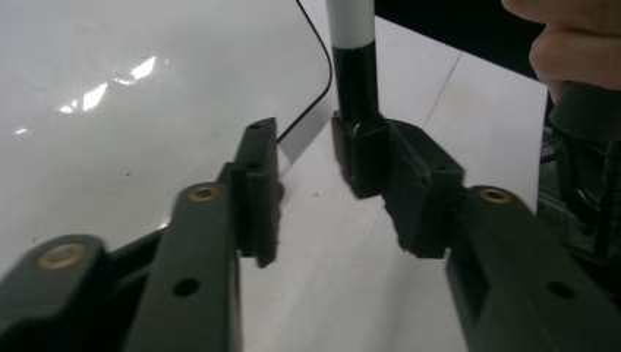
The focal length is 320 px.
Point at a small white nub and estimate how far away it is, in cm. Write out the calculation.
Location: (356, 28)
Endpoints: (330, 24), (374, 24)
Size in pixels = 374 - 330 = 44 px
True size ~ 1.3 cm
Distance = focal length * true size / size in pixels = 320 * 1.3 / 44 = 9.5 cm
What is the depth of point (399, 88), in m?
0.333
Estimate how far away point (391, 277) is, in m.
0.202
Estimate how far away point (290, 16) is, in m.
0.235
